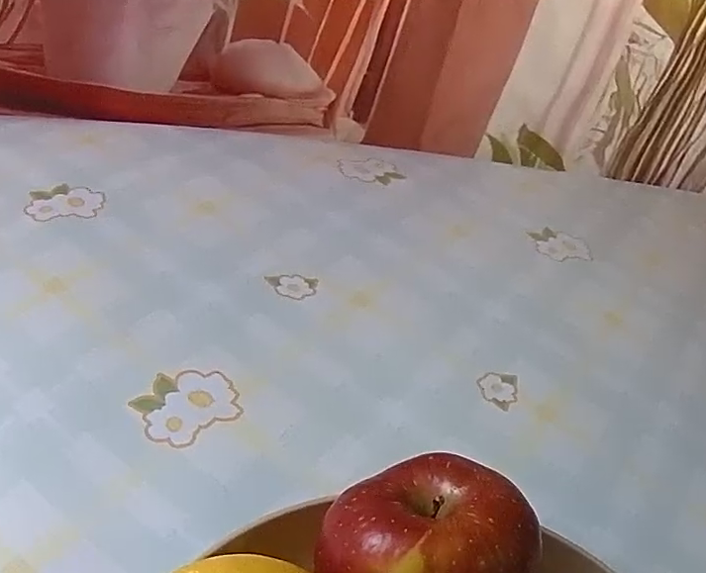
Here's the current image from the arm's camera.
Give the depth of the spot at pixel column 506, row 351 relative to the camera. No need to be exact. Tell me briefly. Answer: Its depth is about 37 cm.
Give the depth of the spot at pixel column 369, row 208 relative to the camera. No need to be exact. Tell me briefly. Answer: Its depth is about 46 cm.
Give the depth of the spot at pixel column 576, row 525 relative to the camera. No need to be exact. Tell me briefly. Answer: Its depth is about 29 cm.
Give the depth of the spot at pixel column 259, row 363 relative to the camera. No need to be exact. Tell me briefly. Answer: Its depth is about 32 cm.
